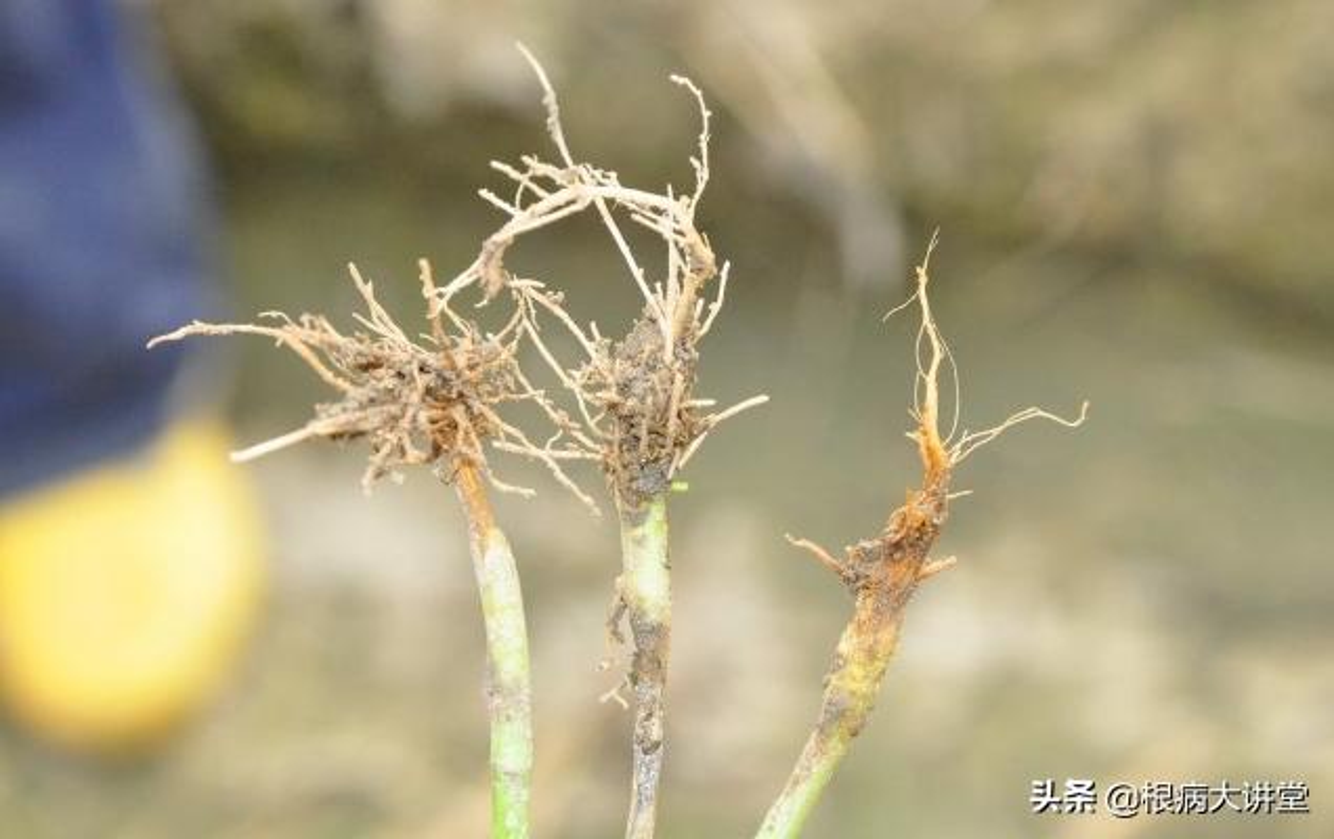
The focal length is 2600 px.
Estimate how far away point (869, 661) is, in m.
0.333
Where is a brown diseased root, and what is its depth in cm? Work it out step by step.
Position in the image: (410, 391)
Opposite edges: (154, 340), (582, 454)
Size in pixels = √((582 - 154)² + (454 - 340)²) = 443 px
Actual size ≈ 6.0 cm
Distance = focal length × actual size / size in pixels = 2600 × 6.0 / 443 = 35.2 cm
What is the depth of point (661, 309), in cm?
34.4
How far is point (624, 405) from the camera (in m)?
0.343
